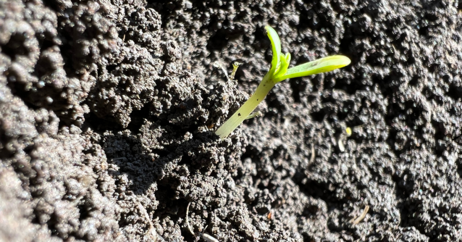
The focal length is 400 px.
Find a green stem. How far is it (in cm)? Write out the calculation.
Location: (246, 108)
Endpoints: (219, 137), (271, 80)
Size in pixels = √((271 - 219)² + (137 - 80)²) = 77 px
True size ≈ 1.9 cm
Distance = focal length × true size / size in pixels = 400 × 1.9 / 77 = 9.9 cm
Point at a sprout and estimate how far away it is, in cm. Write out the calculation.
Location: (278, 76)
Endpoints: (214, 132), (342, 55)
Size in pixels = √((342 - 214)² + (132 - 55)²) = 149 px
True size ≈ 3.5 cm
Distance = focal length × true size / size in pixels = 400 × 3.5 / 149 = 9.4 cm
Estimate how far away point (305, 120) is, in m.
0.13
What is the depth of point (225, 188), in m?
0.11
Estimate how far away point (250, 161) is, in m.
0.12
